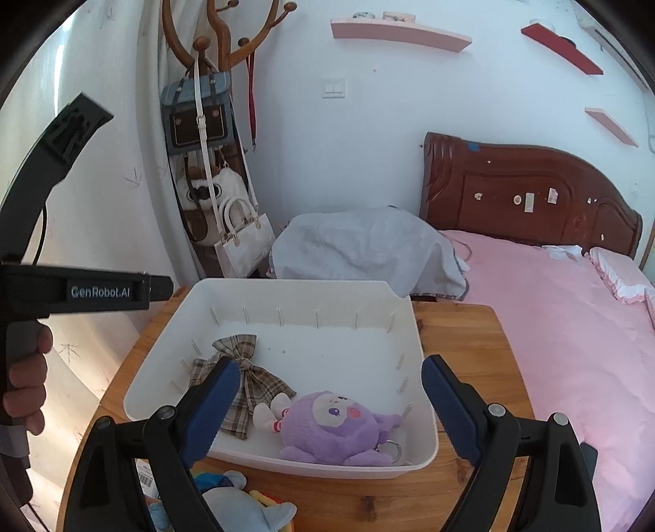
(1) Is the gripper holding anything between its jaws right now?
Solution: No, it doesn't appear to be.
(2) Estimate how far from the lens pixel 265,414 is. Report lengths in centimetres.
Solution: It's about 23.2 centimeters away.
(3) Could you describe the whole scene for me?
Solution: A black gripper is open over a wooden table, where a white plastic bin holds a plaid bow and a purple stuffed toy, with more plush toys beside the bin. Behind it are a coat stand hung with handbags, something draped in a grey cloth, and a bed with pink bedding. Small shelves are mounted on the pale wall, and a light curtain hangs on the left.
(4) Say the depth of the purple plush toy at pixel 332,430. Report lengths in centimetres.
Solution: 19.2 centimeters from the camera.
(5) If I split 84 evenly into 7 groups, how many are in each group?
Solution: 12
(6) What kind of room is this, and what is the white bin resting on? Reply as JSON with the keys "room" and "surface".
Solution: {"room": "bedroom", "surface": "wooden table"}
